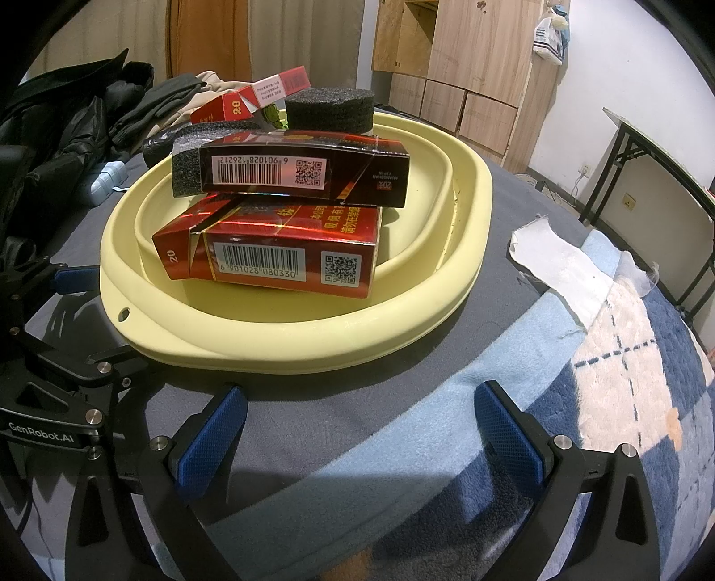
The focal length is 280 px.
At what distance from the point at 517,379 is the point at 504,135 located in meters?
1.675

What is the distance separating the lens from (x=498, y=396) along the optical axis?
0.093 m

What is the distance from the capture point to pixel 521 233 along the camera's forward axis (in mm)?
173

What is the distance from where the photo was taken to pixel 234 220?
100 mm

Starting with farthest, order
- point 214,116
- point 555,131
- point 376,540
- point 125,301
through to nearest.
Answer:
1. point 555,131
2. point 214,116
3. point 125,301
4. point 376,540

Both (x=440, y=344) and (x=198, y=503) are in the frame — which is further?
(x=440, y=344)

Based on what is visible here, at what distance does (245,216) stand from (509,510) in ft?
0.544

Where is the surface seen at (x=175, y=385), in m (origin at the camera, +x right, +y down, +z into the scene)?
(-0.091, 0.040, 0.113)

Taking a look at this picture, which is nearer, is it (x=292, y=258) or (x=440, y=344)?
(x=292, y=258)

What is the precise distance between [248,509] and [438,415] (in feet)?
0.292

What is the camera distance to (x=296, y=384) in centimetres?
12.0

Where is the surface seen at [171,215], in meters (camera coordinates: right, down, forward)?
(-0.157, -0.076, 0.187)

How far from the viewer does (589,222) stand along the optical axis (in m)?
1.246

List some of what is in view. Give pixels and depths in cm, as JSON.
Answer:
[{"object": "red box", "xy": [276, 250], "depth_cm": 9.6}, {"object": "black box", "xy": [303, 171], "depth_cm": 10.5}, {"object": "basin", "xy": [313, 332], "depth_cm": 9.8}]

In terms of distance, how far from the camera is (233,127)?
5.73 inches

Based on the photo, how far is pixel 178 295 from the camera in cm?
12.5

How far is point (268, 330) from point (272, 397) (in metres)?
0.037

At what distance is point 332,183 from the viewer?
0.356ft
